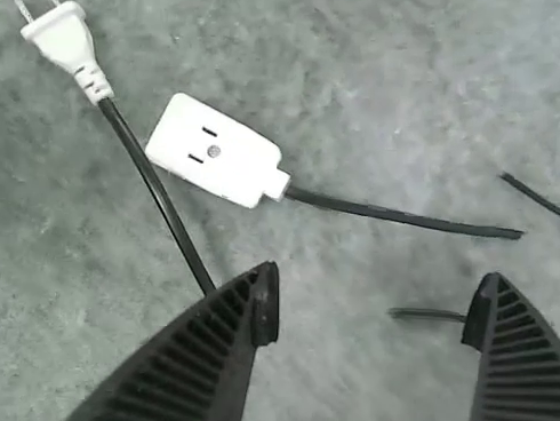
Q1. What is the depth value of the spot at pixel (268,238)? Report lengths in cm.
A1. Roughly 23.5 centimeters.

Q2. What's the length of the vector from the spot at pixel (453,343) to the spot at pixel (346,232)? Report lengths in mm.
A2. About 77 millimeters apart.

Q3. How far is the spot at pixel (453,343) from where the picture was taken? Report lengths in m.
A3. Somewhere near 0.248 meters.

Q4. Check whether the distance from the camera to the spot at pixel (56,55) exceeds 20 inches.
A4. nope

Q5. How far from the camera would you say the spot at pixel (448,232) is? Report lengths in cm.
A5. I'd estimate 24.8 centimeters.

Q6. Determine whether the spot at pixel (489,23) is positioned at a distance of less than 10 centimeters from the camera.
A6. nope

